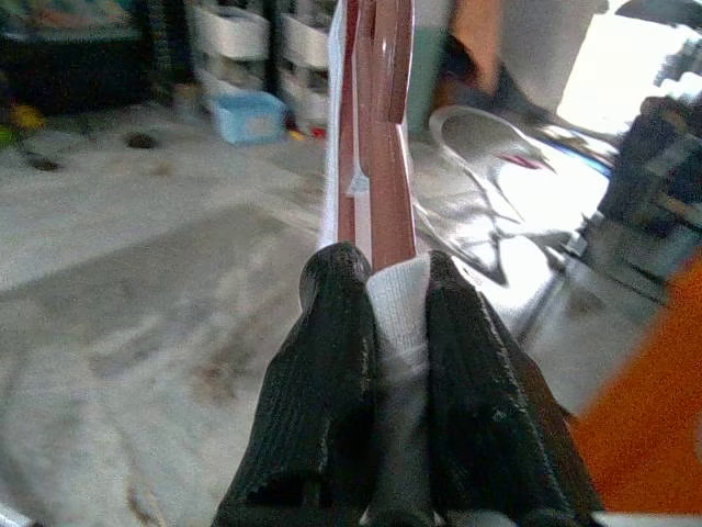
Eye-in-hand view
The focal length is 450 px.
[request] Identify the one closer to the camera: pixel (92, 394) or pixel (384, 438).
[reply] pixel (384, 438)
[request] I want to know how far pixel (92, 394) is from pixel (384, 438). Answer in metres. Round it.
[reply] 1.09
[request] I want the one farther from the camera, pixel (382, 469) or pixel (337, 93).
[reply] pixel (337, 93)
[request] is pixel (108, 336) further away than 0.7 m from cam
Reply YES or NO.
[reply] YES
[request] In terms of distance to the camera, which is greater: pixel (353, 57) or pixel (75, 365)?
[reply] pixel (75, 365)
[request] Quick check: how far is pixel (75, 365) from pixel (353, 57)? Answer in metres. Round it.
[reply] 1.12
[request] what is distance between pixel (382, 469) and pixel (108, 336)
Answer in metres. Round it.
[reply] 1.20
